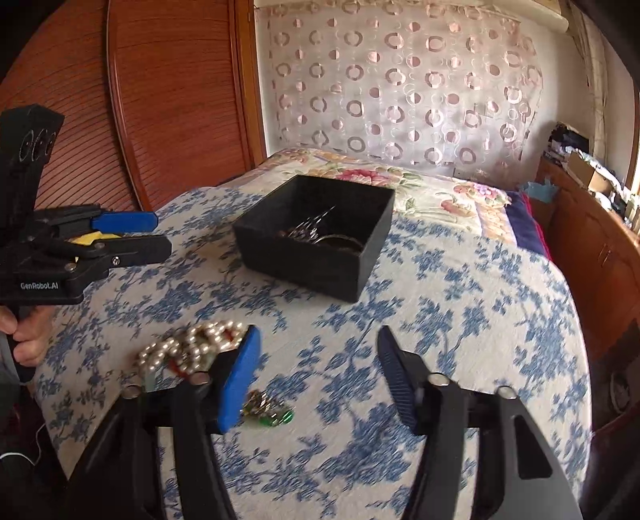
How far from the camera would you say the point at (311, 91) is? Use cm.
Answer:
Somewhere near 171.5 centimetres.
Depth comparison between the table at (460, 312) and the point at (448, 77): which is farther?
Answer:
Probably the point at (448, 77).
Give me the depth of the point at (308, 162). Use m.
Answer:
Roughly 1.279 metres.
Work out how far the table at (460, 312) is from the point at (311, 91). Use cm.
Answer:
Just about 219.1 centimetres.
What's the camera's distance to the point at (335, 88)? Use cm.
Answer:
About 162.9 centimetres.
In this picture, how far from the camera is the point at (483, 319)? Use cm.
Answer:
About 19.0 centimetres from the camera.
